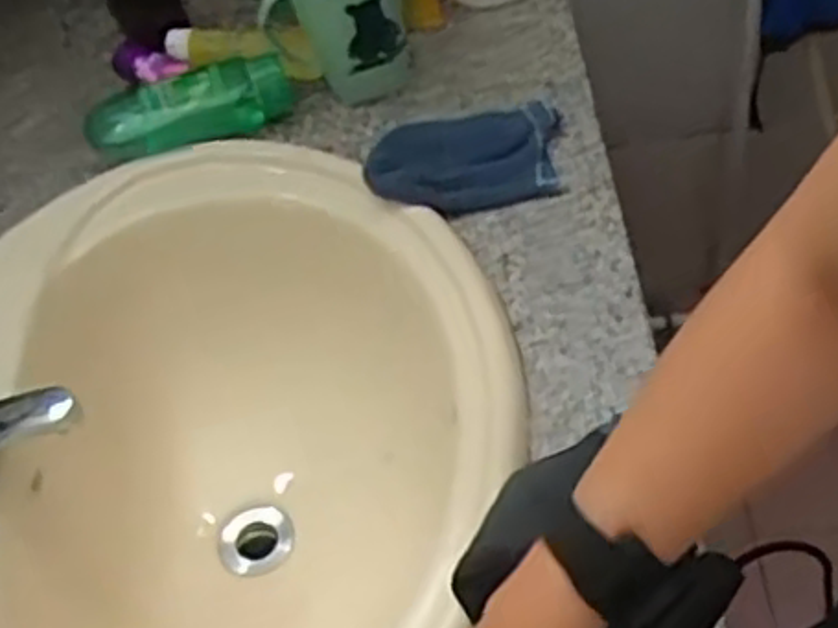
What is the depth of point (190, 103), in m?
0.832
